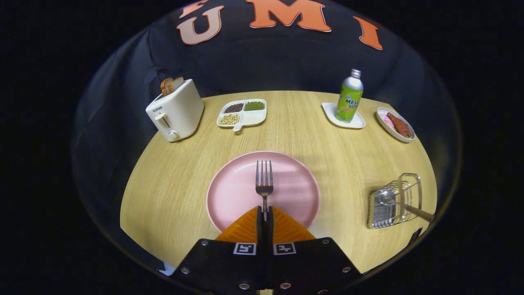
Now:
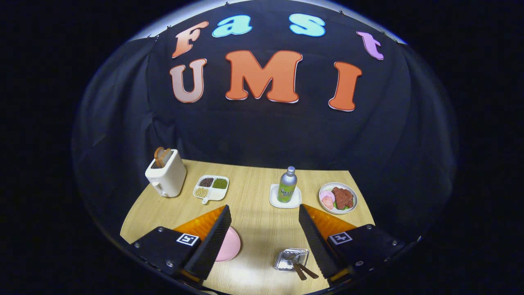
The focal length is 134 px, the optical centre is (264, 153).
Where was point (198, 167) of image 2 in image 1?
[219, 100]
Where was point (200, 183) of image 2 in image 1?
[226, 110]
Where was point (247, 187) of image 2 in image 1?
[292, 109]
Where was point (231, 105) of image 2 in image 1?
[256, 33]
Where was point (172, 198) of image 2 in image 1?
[185, 139]
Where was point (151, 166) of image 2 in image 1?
[156, 99]
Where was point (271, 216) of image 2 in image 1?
[338, 138]
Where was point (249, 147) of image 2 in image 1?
[280, 73]
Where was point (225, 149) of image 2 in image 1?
[251, 79]
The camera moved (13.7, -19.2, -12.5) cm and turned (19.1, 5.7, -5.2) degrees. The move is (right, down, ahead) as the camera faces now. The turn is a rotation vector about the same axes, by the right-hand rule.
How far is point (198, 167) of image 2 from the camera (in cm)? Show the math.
In image 1: (219, 100)
Lens distortion: too large to triangulate
Estimated depth: about 68.6 cm
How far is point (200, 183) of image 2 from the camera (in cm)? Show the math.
In image 1: (226, 110)
Lens distortion: too large to triangulate
Estimated depth: about 56.2 cm
